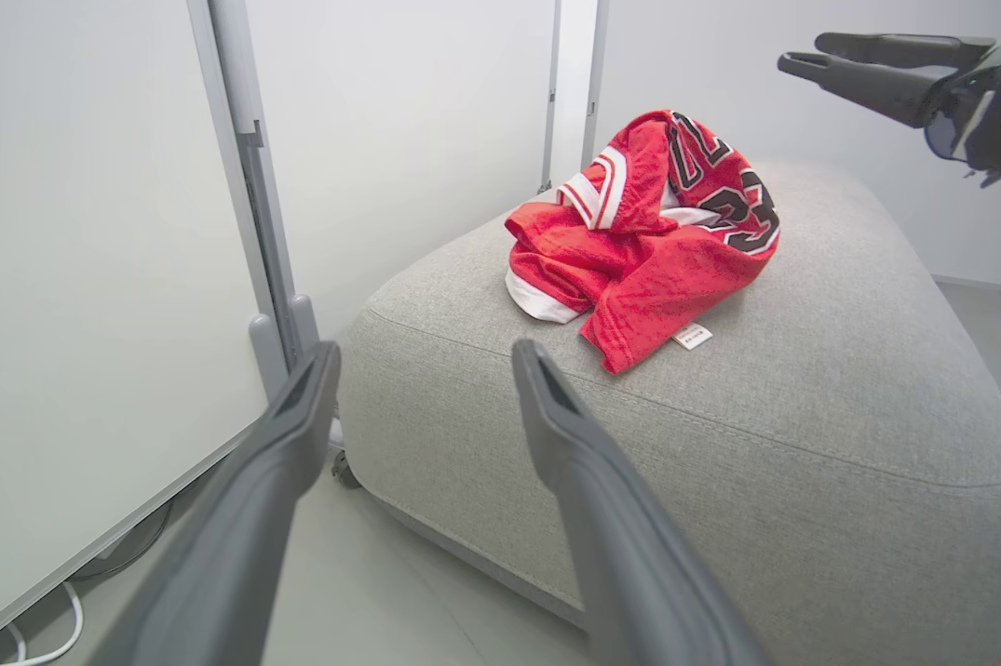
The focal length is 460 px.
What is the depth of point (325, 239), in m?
0.751
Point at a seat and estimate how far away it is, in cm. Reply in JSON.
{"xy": [774, 418], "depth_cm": 28.9}
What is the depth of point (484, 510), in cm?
42.2
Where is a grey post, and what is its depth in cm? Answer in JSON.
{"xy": [252, 187], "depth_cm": 62.1}
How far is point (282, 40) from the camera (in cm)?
59.5
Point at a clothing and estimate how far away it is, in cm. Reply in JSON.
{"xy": [643, 251], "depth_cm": 36.1}
